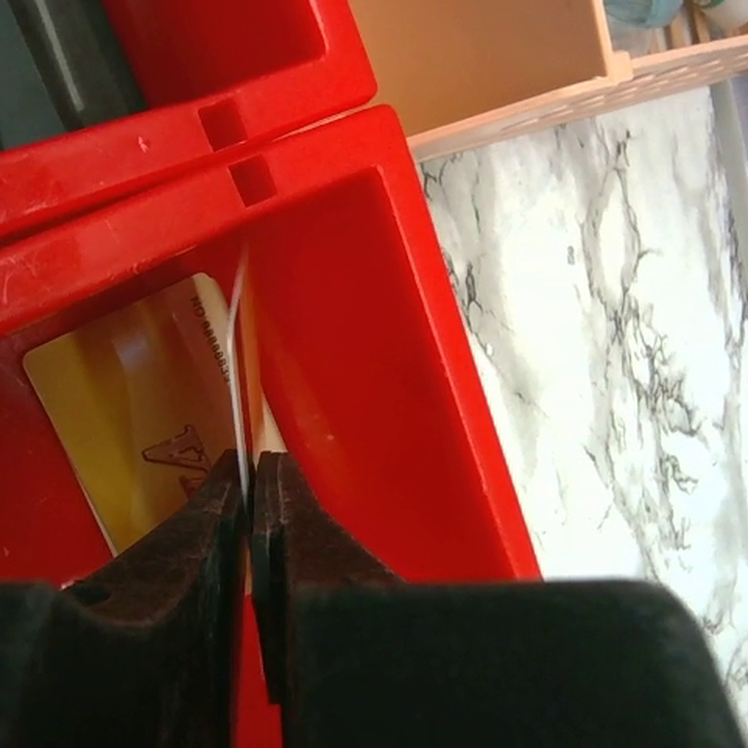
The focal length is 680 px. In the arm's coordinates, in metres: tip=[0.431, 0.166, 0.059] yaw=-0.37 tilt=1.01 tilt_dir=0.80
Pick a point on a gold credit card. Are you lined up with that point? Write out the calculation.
Gold credit card: at (128, 377)
Going straight down, the gripper lands at: (186, 449)
Gap right in the picture ≈ -0.016 m
Gap up in the picture ≈ 0.019 m
Picture right, in the arm's axes = (cos(yaw), sin(yaw)) = (cos(-0.37), sin(-0.37)) = (0.932, -0.362)
Picture up, in the arm's axes = (-sin(yaw), cos(yaw)) = (0.362, 0.932)
Move = gap right · picture right + gap up · picture up = -0.016 · (0.932, -0.362) + 0.019 · (0.362, 0.932) = (-0.008, 0.024) m
New position = tip + move = (0.431, 0.166) + (-0.008, 0.024) = (0.423, 0.190) m
Distance to move = √((-0.008)² + 0.024²) = 0.025 m
Lined up (within 0.02 m)? 0.025 ≥ 0.02, so no
